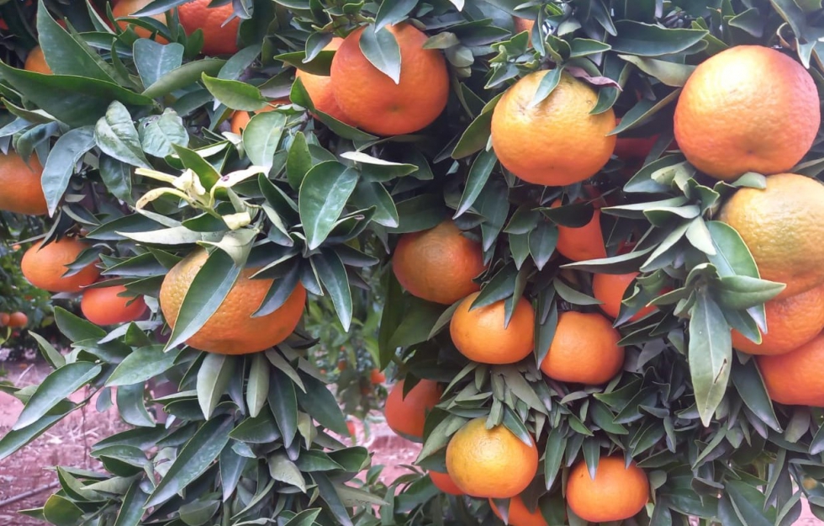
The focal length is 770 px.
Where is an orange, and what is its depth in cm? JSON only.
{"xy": [232, 311], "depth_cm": 39.6}
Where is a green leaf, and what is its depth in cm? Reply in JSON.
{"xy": [324, 199], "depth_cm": 39.8}
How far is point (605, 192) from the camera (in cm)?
44.7
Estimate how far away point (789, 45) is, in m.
0.362
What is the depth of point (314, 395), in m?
0.469
